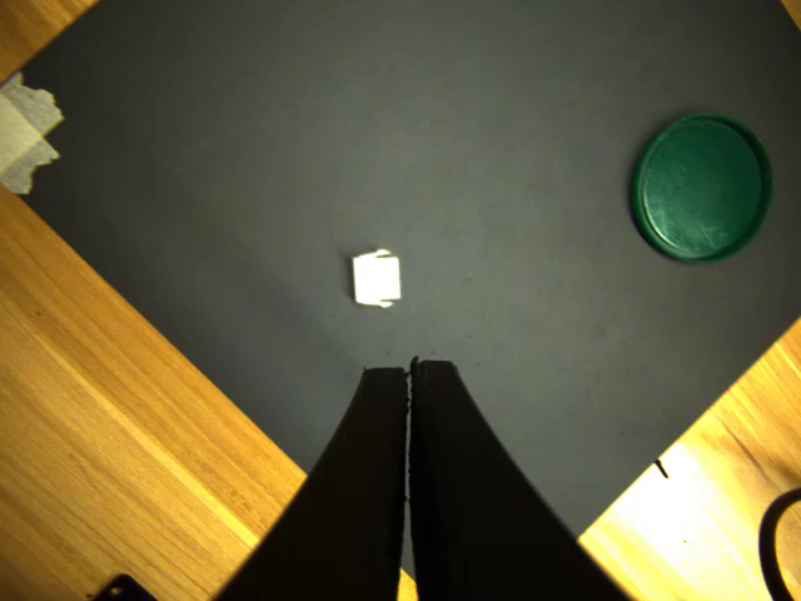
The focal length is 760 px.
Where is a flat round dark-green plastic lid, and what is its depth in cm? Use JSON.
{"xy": [702, 188], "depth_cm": 38.1}
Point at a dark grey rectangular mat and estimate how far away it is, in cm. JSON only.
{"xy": [474, 226], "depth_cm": 37.6}
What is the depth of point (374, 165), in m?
0.363
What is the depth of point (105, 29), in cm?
32.8
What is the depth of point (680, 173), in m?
0.378
